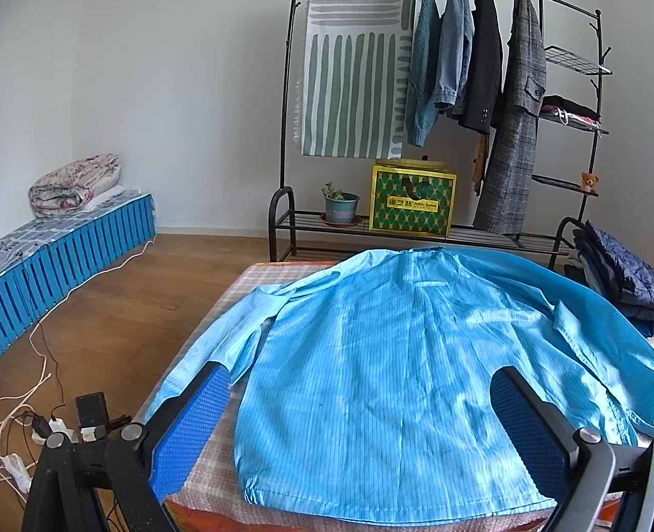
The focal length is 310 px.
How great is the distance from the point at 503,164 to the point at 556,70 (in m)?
0.97

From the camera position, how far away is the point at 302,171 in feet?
5.31

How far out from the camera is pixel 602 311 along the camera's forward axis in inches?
18.32

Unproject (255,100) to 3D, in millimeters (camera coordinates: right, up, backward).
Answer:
(-414, 909, -1540)

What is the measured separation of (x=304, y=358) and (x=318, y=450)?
0.18 metres

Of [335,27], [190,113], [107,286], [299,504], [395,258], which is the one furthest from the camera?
[190,113]

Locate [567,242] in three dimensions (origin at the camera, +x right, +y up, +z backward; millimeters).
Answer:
(1250, 138, -1288)

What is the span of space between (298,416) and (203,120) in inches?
69.74

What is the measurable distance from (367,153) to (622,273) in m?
1.01

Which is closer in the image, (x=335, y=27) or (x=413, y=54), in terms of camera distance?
(x=413, y=54)

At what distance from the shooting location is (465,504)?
0.24m

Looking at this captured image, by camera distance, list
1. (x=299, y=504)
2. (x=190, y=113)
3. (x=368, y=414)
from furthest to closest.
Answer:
(x=190, y=113), (x=368, y=414), (x=299, y=504)

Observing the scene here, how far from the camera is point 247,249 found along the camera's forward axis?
172.2cm

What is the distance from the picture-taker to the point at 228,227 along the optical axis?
1897 mm

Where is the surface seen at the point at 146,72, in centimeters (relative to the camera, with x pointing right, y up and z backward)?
(-121.3, 126.0, -151.9)

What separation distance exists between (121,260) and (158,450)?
6.258 ft

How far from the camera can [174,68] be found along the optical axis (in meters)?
1.50

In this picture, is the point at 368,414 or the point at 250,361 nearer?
the point at 368,414

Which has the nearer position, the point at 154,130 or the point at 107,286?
the point at 107,286

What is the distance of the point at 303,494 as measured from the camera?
0.27m

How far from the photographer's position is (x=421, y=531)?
0.24 meters

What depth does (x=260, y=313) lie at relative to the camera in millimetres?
568

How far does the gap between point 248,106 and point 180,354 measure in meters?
1.48
